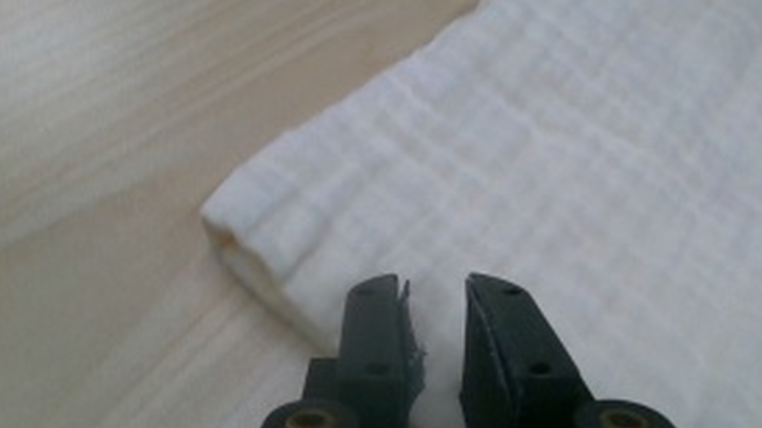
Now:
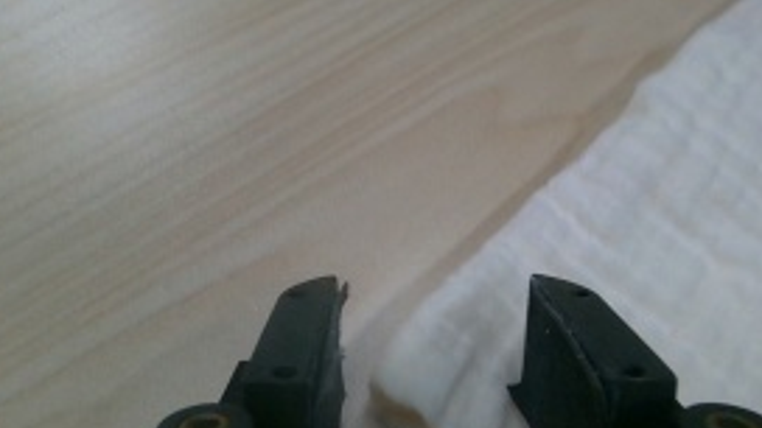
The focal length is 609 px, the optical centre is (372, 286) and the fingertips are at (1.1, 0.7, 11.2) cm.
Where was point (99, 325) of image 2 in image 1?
out of view
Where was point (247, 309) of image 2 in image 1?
[115, 231]
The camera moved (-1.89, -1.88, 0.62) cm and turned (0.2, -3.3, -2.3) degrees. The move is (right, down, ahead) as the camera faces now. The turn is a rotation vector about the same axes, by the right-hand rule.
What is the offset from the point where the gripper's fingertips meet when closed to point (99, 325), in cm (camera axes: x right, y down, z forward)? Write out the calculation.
In image 1: out of view, so can't triangulate
Depth ≈ 12.0 cm
Right of the camera = (x - centre x) * depth / focal length = (99 - 372) * 12.0 / 609 = -5.4 cm
Down from the camera = (y - centre y) * depth / focal length = (325 - 286) * 12.0 / 609 = 0.8 cm
Offset = (right, down, depth) - fingertips = (-5.4, 0.8, 12.0) - (1.1, 0.7, 11.2) = (-6.5, 0.1, 0.8) cm
Between the fingers? no
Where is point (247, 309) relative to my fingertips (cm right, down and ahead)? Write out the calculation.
In image 1: (115, 231)
Lens distortion: small
Corrected for the turn = (115, 231) rotated by (-0.2, 3.3, 2.3) degrees = (158, 225)
Disparity in x = 158 - 247 = -89 px
Pixels from centre = 158 - 372 = -214 px
Depth = (focal length * move right - pixels from centre * move ahead) / disparity = (609 * (-1.89) - (-214) * 0.62) / (-89) = (-1151.01 - (-132.68)) / (-89) = -1018.33 / (-89) = 11.4 cm
Right of the camera = (x - centre x) * depth / focal length = (247 - 372) * 11.4 / 609 = -2.3 cm
Down from the camera = (y - centre y) * depth / focal length = (309 - 286) * 11.4 / 609 = 0.4 cm
Offset = (right, down, depth) - fingertips = (-2.3, 0.4, 11.4) - (1.1, 0.7, 11.2) = (-3.4, -0.3, 0.2) cm
Between the fingers? maybe
